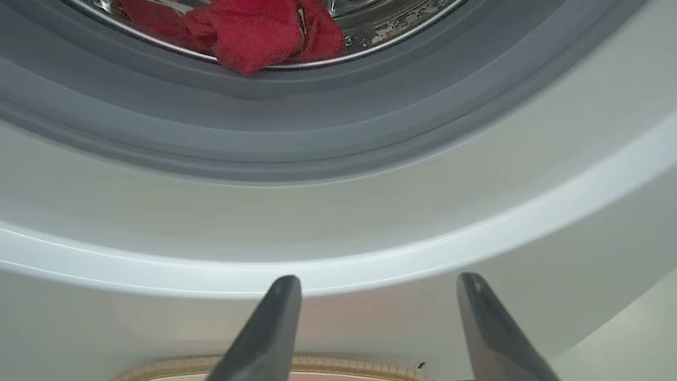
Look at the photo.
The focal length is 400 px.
Looking through the camera, the point at 561,201 is about 7 in away.
The point at 643,317 has a depth from the camera of 19 in.
From the lens, the point at 6,115 is about 6 in away.
